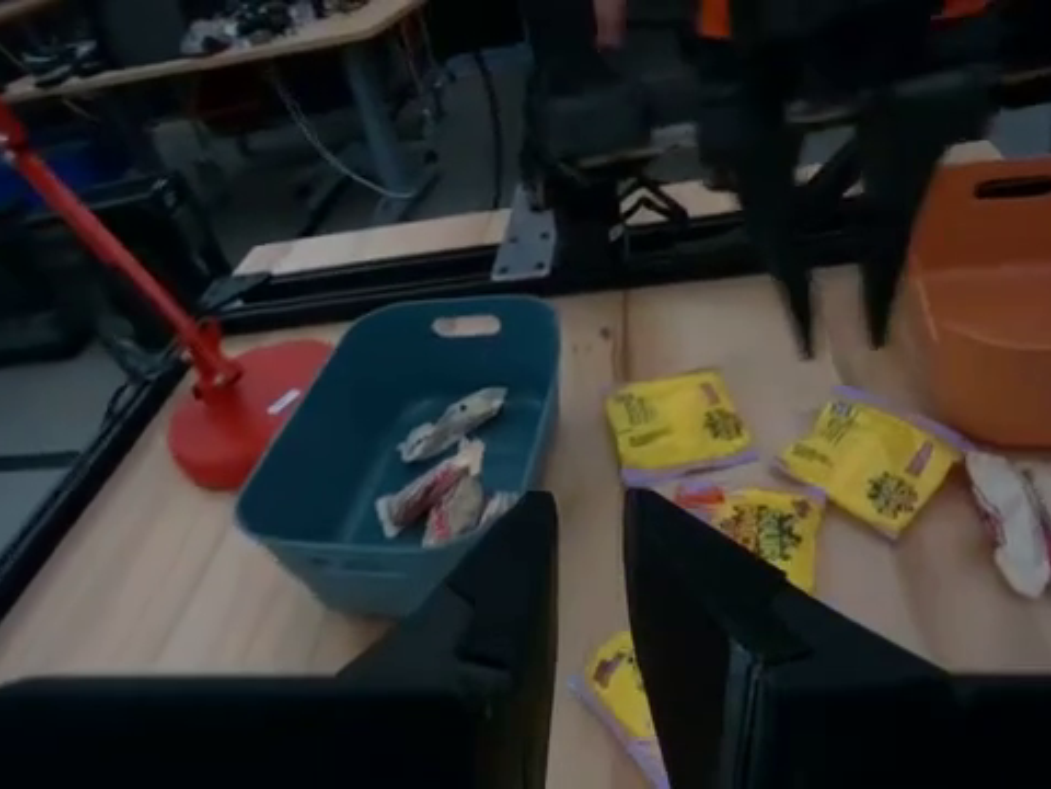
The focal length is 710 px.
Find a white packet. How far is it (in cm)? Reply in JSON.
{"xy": [1008, 507], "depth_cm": 33.4}
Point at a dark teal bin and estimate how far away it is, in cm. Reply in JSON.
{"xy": [410, 364], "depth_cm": 49.1}
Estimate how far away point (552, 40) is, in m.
0.472
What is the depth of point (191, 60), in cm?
230.9
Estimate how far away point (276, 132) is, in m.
3.498
